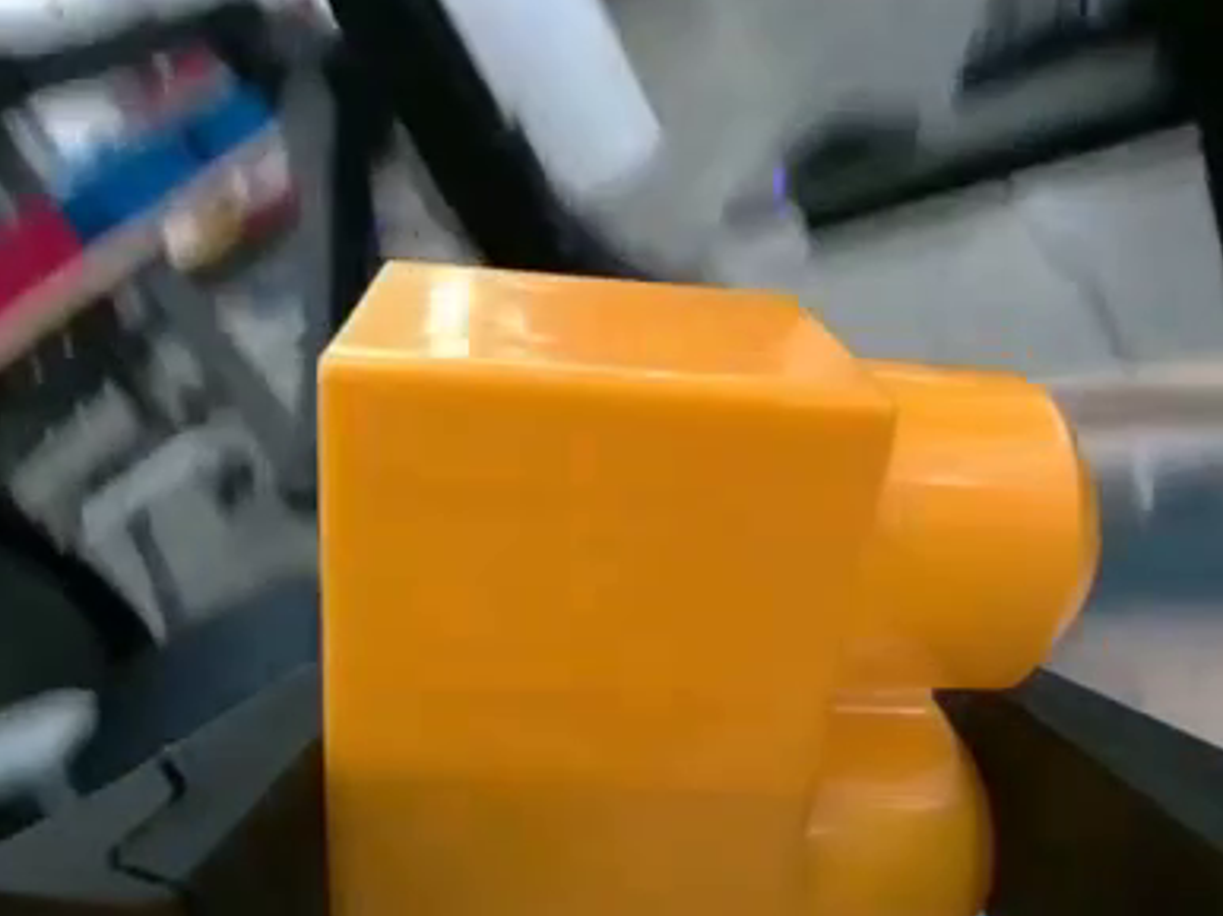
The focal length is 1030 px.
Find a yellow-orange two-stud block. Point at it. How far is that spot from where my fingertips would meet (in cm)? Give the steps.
Where the fingertips would meet: pixel (670, 677), depth ≈ 10.9 cm
Yellow-orange two-stud block: pixel (701, 534), depth ≈ 7.1 cm
Forward = object depth - fingertip depth = 7.1 - 10.9 = -3.8 cm
Right of the fingertips ≈ -0.2 cm
Down from the fingertips ≈ -1.6 cm
Total distance = √(forward² + right² + down²) = √((-3.8)² + (-0.2)² + (-1.6)²) = 4.1 cm
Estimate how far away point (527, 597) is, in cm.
7.3
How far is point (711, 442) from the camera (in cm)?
6.8
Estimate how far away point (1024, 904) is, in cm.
8.7
